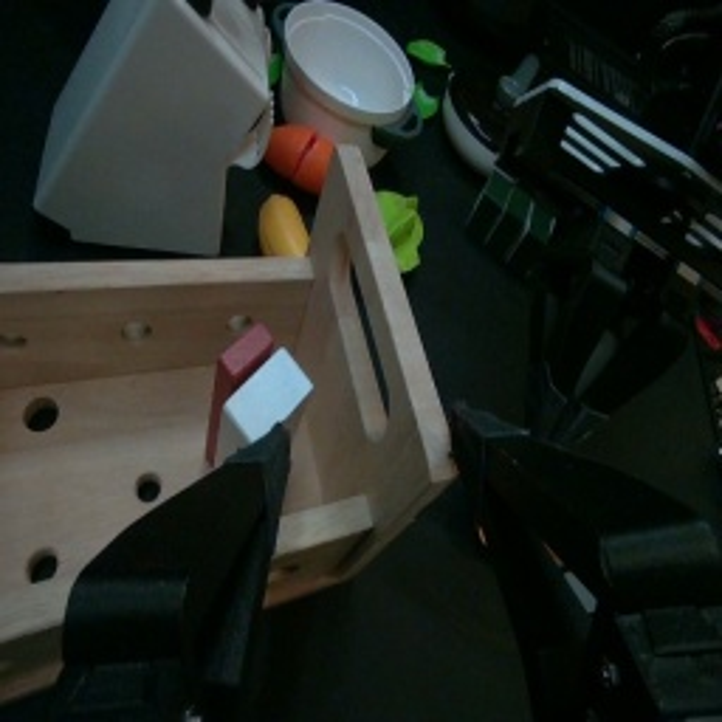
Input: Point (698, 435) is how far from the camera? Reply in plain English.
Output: About 16.3 in from the camera.
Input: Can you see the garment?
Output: no
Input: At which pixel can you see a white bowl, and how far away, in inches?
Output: (351, 57), 16.1 in
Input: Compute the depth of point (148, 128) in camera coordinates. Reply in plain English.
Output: Close to 9.7 in.
